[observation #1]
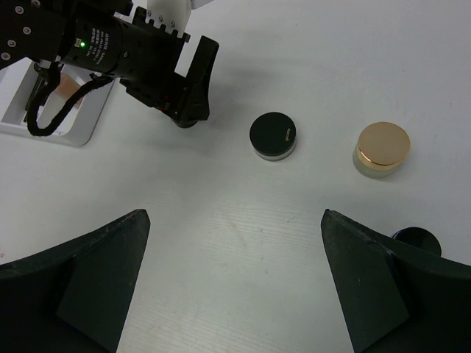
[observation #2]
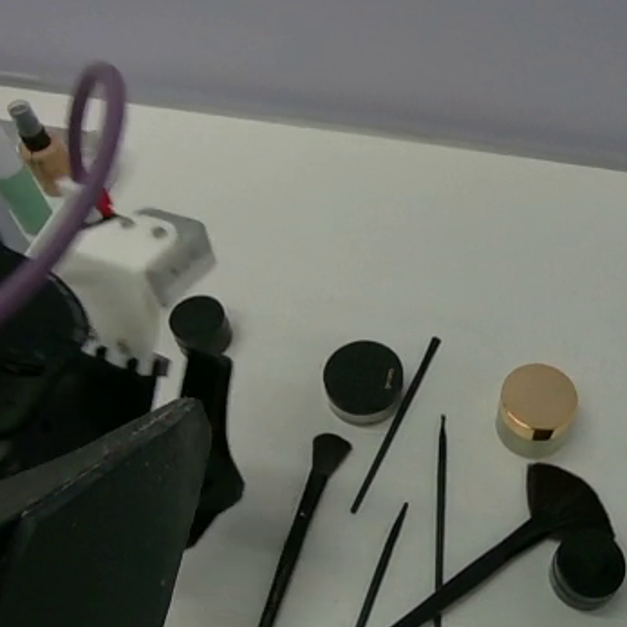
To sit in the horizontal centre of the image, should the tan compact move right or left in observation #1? left
